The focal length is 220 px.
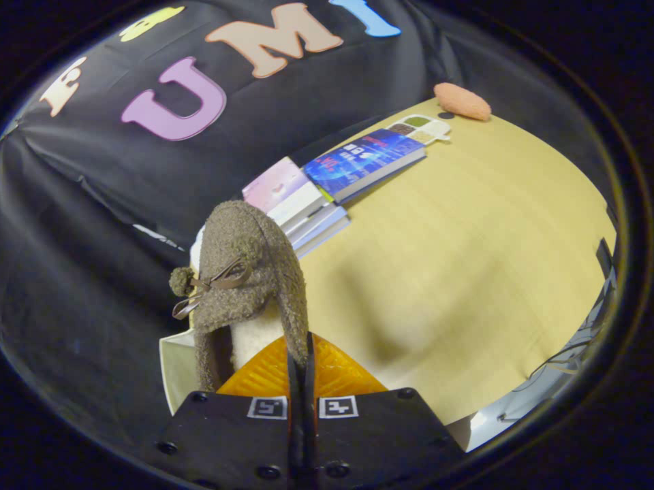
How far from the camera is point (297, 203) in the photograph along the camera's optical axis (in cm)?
42.5

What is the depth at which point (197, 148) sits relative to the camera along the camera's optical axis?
1.934ft

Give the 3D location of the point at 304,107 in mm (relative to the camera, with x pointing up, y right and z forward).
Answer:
(535, -61, 614)

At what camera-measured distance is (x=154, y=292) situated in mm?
567

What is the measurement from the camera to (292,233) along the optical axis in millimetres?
438

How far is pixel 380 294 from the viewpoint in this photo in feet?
1.152

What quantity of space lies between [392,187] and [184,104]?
0.684 m

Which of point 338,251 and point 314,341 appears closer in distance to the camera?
point 314,341

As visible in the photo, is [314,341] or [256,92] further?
[256,92]

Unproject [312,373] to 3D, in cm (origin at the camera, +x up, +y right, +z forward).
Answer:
(-7.2, -0.6, 9.3)

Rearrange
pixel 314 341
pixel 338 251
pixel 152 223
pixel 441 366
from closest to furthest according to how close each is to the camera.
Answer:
pixel 314 341
pixel 441 366
pixel 338 251
pixel 152 223

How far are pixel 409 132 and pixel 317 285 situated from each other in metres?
0.533

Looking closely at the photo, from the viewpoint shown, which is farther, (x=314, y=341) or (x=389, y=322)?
(x=389, y=322)

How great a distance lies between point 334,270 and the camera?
419mm

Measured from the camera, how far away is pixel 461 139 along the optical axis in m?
0.460

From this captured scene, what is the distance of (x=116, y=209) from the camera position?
0.540m

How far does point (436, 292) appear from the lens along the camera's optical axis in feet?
1.022

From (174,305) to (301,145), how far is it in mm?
789

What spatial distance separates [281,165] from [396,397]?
58.9 cm

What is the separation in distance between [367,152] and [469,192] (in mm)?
256

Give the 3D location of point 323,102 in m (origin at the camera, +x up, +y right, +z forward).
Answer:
(0.563, 0.006, 0.619)

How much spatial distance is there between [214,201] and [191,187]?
0.112 meters

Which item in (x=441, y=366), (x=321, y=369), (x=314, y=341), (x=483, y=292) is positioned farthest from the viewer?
(x=483, y=292)
